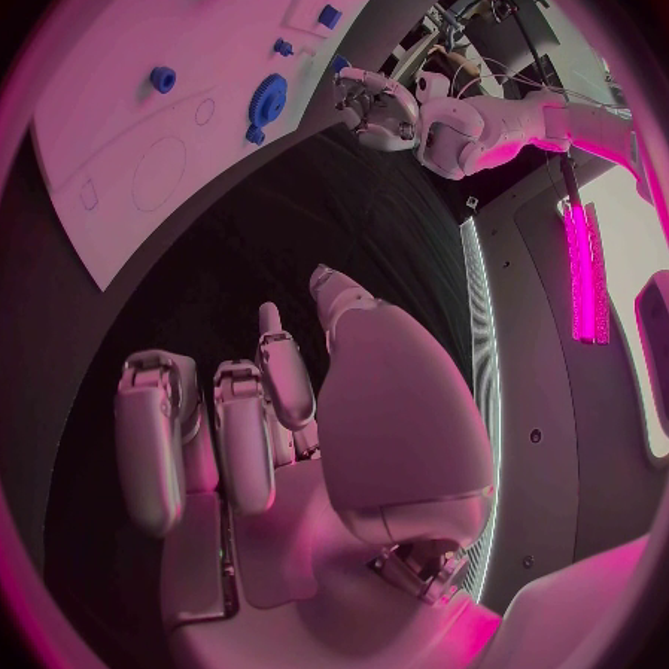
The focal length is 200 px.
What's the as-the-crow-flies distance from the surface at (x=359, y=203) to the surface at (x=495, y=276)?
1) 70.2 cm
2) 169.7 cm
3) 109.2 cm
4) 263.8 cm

2

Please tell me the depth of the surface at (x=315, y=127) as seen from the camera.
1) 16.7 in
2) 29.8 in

1

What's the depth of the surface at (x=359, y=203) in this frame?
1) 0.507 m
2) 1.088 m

2

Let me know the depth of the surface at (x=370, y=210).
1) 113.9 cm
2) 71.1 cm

1

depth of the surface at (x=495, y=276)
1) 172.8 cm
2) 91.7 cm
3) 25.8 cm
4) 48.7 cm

1

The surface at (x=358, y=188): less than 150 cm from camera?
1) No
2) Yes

2

